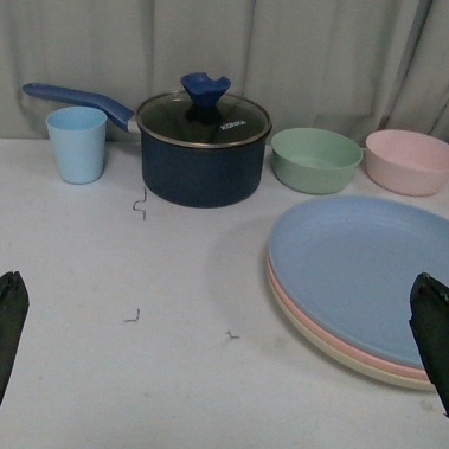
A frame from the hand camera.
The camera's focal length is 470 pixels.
Lining my fingers up with the blue plate at (348,256) takes a sideways move of 0.18 m right.
The distance from the fingertips to the pot at (201,170) is 0.45 m.
